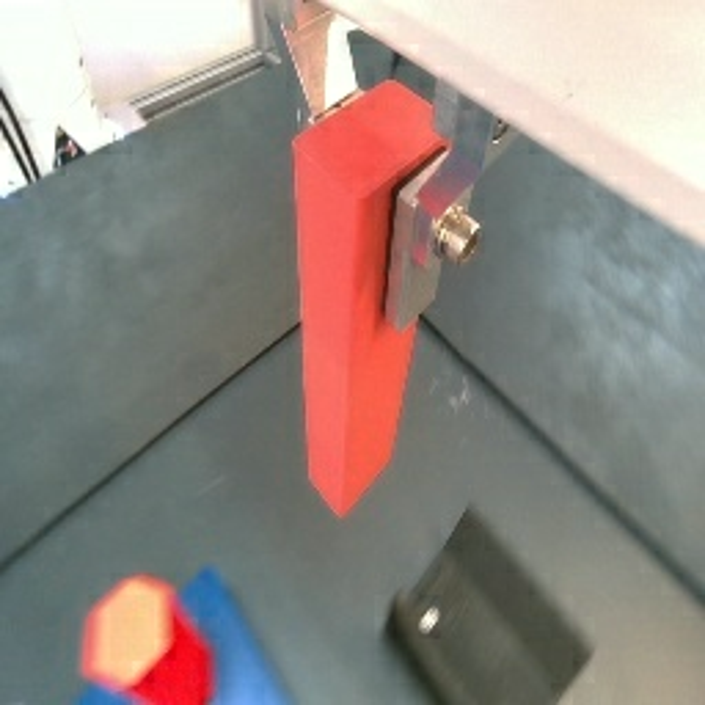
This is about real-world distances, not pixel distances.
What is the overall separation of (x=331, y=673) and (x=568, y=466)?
0.276 metres

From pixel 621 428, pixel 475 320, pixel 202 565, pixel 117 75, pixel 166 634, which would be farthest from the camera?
pixel 117 75

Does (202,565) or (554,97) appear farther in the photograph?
(202,565)

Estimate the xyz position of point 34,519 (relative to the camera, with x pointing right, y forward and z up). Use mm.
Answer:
(-278, 383, -110)

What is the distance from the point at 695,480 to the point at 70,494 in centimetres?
56.7

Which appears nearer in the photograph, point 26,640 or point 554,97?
point 554,97

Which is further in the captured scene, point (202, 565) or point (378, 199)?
point (202, 565)

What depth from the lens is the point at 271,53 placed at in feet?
2.975

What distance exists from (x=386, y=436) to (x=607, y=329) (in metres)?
0.318

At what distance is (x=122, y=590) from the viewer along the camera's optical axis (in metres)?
0.226

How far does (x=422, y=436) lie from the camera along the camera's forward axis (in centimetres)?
45.2

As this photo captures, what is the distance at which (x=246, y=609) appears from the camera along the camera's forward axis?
1.197 ft

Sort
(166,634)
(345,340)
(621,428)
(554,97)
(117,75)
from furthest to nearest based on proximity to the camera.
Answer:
1. (117,75)
2. (621,428)
3. (166,634)
4. (345,340)
5. (554,97)

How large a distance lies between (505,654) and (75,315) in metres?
0.435

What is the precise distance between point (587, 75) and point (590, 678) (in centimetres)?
39.5

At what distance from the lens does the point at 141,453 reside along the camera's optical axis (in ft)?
1.421

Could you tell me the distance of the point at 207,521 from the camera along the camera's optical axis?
40.1 centimetres

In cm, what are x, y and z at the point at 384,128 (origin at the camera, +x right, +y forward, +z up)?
(1.2, 12.9, 5.1)

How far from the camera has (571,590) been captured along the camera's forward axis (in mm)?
378

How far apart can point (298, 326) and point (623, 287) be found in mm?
343

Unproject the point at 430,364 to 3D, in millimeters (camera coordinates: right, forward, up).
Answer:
(100, 497, -8)

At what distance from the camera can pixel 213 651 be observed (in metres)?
0.305

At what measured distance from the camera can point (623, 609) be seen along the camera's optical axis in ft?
1.219
